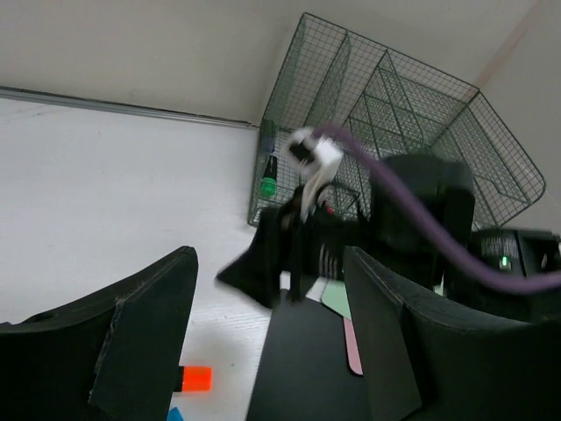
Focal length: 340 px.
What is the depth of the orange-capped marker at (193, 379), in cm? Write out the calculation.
Real size: about 2.7 cm
Opposite edges: (193, 366), (193, 391)
Size in the image = 391 - 366 = 25 px
Distance = focal length * real size / size in the image = 340 * 2.7 / 25 = 36.7 cm
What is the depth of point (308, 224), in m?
0.286
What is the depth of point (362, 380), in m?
0.469
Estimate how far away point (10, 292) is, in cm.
38.9
